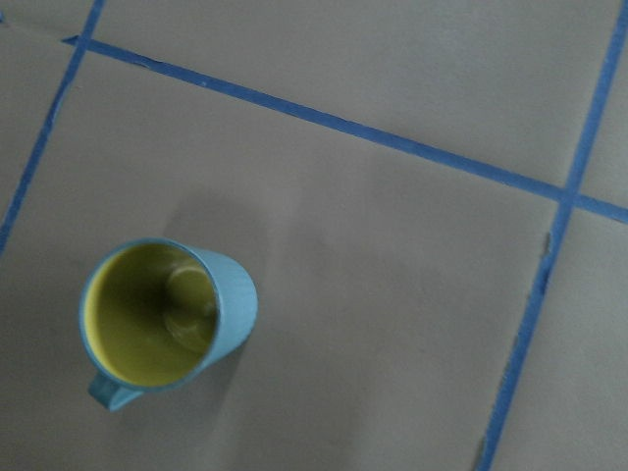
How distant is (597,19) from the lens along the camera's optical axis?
13.28 inches

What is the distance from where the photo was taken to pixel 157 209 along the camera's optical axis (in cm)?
35.8

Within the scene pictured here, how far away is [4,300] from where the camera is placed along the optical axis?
1.188 feet

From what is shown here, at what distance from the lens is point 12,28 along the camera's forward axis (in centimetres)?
38.8

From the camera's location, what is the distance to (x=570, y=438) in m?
0.311

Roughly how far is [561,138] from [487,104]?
59 millimetres

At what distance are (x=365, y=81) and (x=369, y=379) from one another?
0.224 metres

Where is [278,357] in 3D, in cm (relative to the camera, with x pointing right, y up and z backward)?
(-2.8, -9.2, -33.7)

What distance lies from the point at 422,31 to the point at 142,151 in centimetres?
23.9

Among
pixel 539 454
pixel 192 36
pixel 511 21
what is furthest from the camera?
pixel 192 36

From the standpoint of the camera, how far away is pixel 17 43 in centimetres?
38.5

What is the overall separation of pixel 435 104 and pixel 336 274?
0.488 feet

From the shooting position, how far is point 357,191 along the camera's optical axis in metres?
0.343

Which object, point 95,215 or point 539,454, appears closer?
point 539,454

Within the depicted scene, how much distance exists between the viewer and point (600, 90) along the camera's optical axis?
0.332 m

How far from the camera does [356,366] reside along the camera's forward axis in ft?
1.084

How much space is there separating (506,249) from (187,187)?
245 millimetres

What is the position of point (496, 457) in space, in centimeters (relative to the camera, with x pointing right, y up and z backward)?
(12.5, -15.5, -31.4)

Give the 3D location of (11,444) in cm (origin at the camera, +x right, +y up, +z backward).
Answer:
(-23.6, -16.3, -35.0)

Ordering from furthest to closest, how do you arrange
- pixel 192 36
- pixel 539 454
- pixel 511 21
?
pixel 192 36 > pixel 511 21 > pixel 539 454

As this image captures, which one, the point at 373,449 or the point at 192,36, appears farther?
the point at 192,36

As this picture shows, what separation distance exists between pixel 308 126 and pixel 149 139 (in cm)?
12.9
